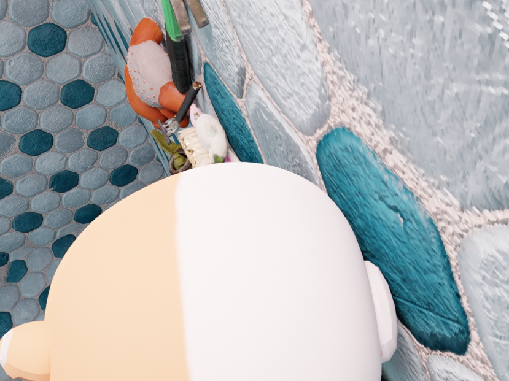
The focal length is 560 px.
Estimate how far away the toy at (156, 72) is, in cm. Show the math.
Edges: (138, 23), (173, 117)
Real size across the line of sight ≈ 16.1 cm
Size in the image = √((173 − 138)² + (117 − 23)²) = 100 px
Distance = focal length × real size ÷ size in the image = 560 × 16.1 ÷ 100 = 90.2 cm
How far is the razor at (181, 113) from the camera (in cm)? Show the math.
Edges: (198, 81), (165, 139)
Real size across the line of sight ≈ 9.7 cm
Size in the image = √((198 − 165)² + (139 − 81)²) = 67 px
Distance = focal length × real size ÷ size in the image = 560 × 9.7 ÷ 67 = 81.1 cm
